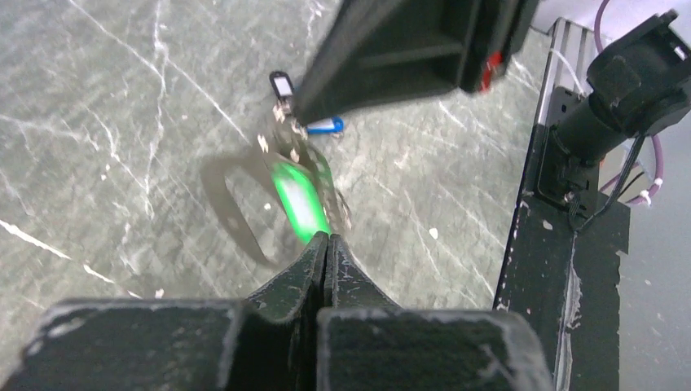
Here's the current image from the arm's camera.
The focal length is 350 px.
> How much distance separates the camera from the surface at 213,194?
31.8 cm.
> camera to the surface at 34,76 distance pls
34.3 cm.
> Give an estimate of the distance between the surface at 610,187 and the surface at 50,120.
59.4 cm.
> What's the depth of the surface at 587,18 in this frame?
57.3 cm.
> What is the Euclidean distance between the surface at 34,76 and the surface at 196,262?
25.9 cm.
